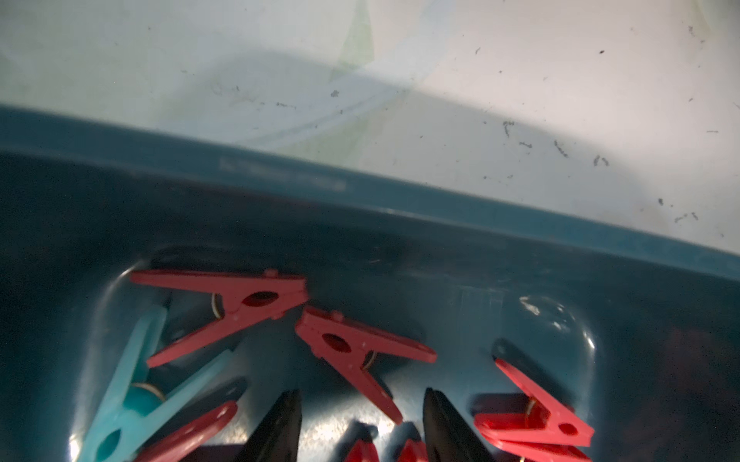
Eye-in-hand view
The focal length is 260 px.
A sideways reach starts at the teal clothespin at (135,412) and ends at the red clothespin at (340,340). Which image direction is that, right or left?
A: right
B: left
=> A
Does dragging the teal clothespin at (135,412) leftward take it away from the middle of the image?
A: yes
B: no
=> A
